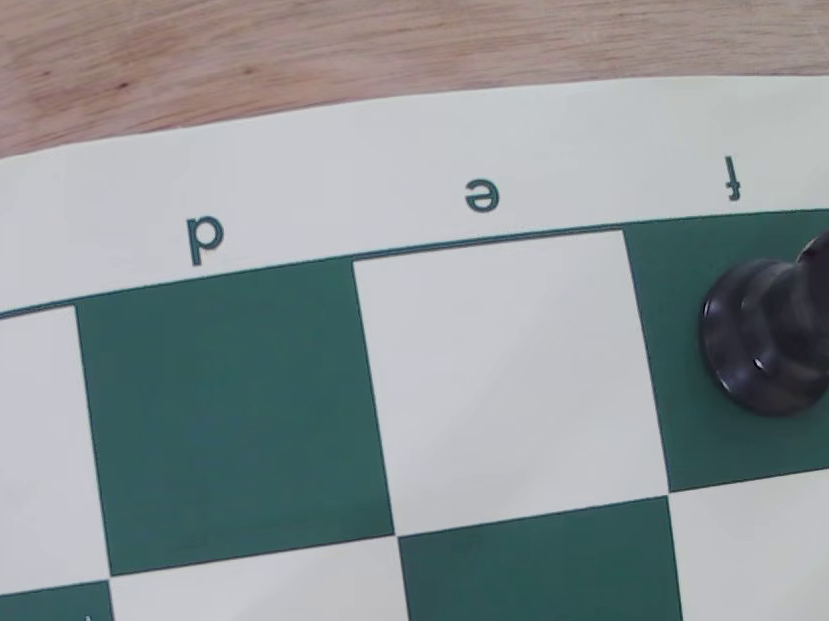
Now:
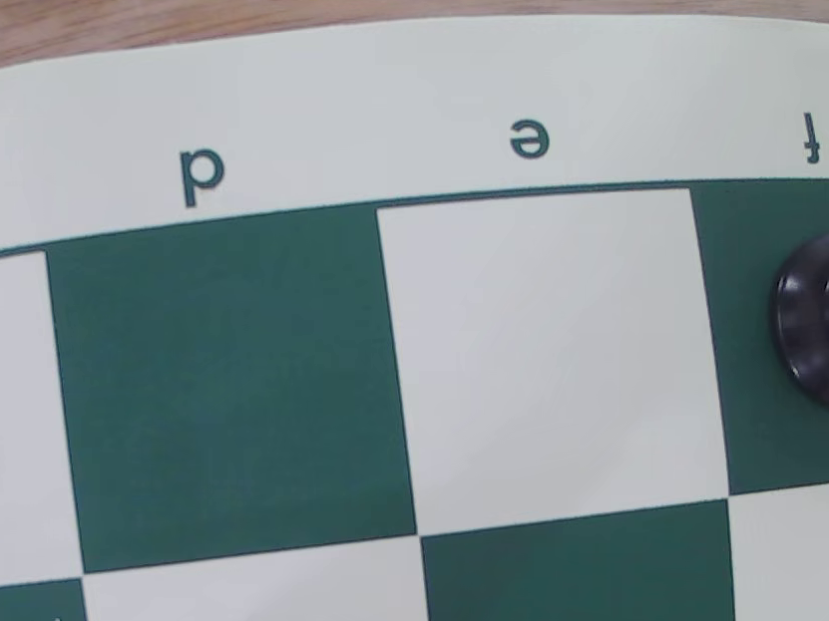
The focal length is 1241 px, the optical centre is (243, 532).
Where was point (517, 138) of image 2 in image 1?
[471, 195]
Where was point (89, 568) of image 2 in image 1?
[114, 572]
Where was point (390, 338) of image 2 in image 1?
[366, 369]
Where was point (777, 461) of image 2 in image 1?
[712, 461]
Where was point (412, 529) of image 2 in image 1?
[390, 531]
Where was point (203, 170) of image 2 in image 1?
[206, 234]
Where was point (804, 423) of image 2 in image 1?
[736, 427]
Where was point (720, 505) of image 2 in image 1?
[661, 502]
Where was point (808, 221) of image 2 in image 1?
[731, 252]
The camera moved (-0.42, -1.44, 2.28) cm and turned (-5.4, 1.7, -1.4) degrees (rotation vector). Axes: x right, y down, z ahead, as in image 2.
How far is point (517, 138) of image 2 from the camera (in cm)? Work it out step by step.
In image 1: (471, 195)
Lens distortion: too large to triangulate
Depth by eye ~ 13.2 cm
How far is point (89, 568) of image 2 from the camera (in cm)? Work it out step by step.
In image 1: (114, 572)
Lens distortion: small
With the camera's turn undone = (114, 572) rotated by (5.4, -1.7, 1.4) degrees = (77, 451)
Parallax in y = 451 - 568 = -117 px
Pixels from centre = 451 - 532 = -81 px
Depth = (focal length * move down - pixels from centre * move ahead) / parallax = (1241 * (-1.44) - (-81) * 2.28) / (-117) = (-1787.04 - (-184.68)) / (-117) = -1602.36 / (-117) = 13.7 cm
